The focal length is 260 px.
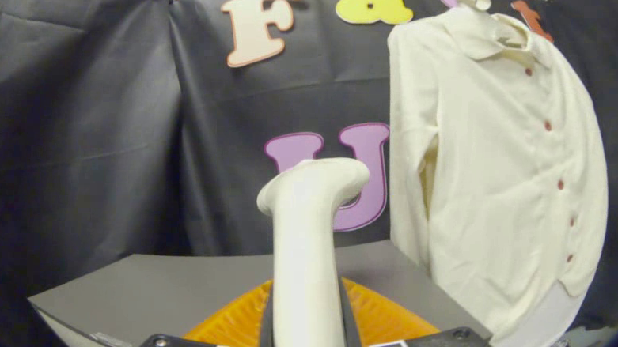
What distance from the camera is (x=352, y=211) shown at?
2.081 ft

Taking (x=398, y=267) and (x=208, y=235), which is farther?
(x=208, y=235)

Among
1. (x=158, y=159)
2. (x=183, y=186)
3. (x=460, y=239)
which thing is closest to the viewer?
(x=460, y=239)

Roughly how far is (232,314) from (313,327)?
38 mm

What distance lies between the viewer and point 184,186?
1.948 ft

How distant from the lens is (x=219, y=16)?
2.100ft

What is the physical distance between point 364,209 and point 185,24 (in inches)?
33.91

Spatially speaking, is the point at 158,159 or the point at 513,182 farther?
the point at 158,159

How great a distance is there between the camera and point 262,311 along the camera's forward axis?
0.105 meters

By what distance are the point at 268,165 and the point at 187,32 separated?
1.893 feet

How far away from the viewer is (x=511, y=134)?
257 millimetres

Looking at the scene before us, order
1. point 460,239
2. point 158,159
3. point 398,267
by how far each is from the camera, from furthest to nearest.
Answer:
1. point 158,159
2. point 398,267
3. point 460,239

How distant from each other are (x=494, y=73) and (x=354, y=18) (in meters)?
0.512

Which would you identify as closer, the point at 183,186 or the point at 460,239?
the point at 460,239

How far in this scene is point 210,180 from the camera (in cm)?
63.6

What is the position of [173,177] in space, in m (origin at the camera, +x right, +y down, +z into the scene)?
(-0.329, 0.011, 0.570)

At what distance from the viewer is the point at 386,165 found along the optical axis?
0.596 meters

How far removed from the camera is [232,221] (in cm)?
66.5

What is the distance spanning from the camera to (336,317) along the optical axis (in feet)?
0.323

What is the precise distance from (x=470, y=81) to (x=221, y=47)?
662mm

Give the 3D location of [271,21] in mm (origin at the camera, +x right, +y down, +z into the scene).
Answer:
(-111, -505, 624)

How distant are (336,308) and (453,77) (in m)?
0.318

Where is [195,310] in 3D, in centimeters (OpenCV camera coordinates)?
(-12.1, 16.6, 21.9)
